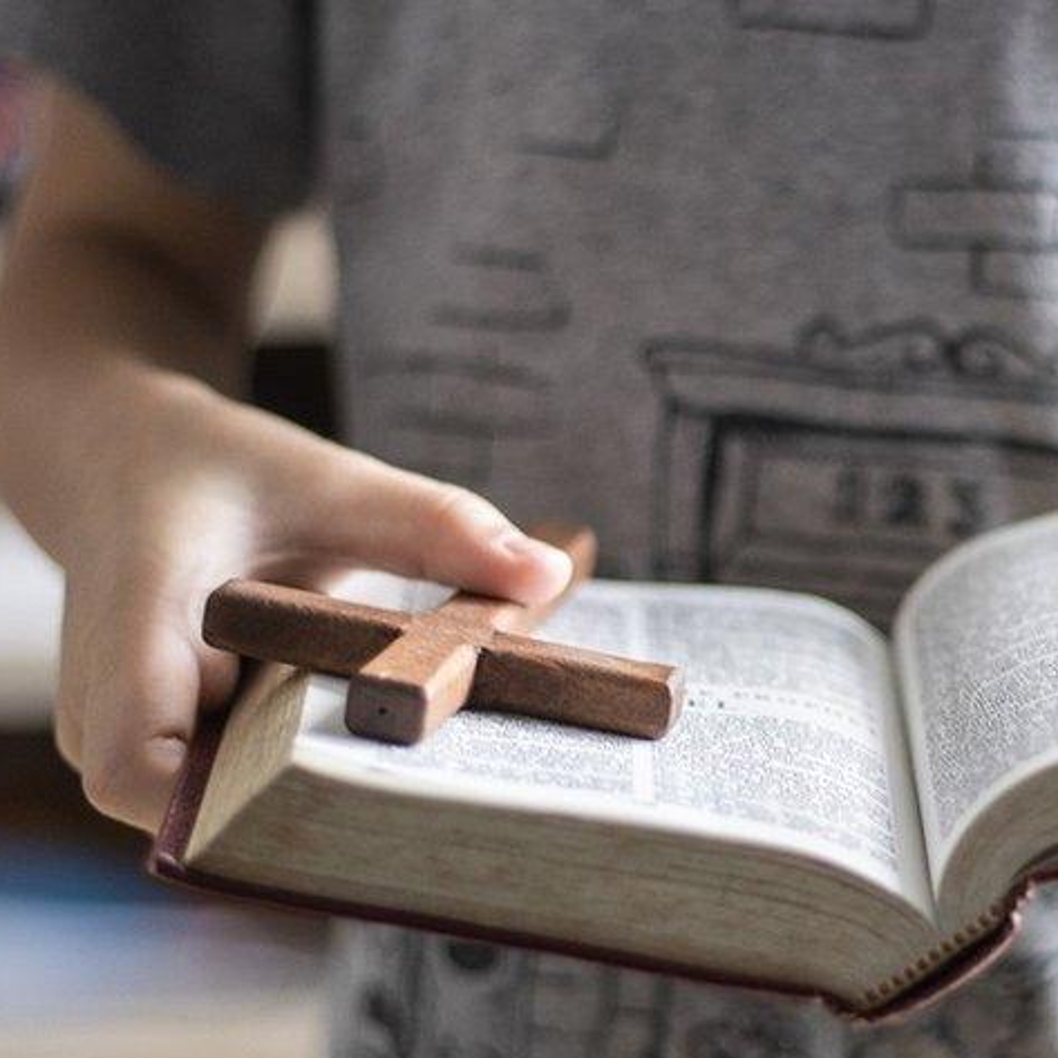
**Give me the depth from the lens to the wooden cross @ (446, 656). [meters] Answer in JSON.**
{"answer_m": 0.535}

